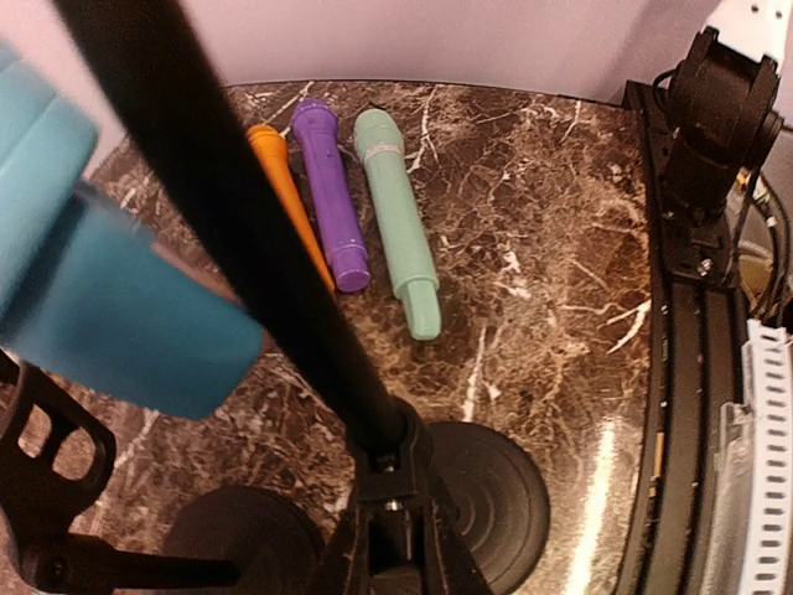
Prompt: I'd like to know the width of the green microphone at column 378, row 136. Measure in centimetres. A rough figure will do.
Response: Approximately 3 centimetres

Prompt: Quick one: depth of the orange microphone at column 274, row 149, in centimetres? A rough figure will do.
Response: Approximately 37 centimetres

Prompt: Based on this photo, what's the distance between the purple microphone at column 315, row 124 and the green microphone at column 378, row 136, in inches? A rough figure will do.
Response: Approximately 3 inches

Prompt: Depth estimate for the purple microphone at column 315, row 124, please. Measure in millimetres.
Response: Approximately 383 millimetres

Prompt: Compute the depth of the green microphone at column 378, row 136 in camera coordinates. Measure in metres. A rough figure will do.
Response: Approximately 0.36 metres

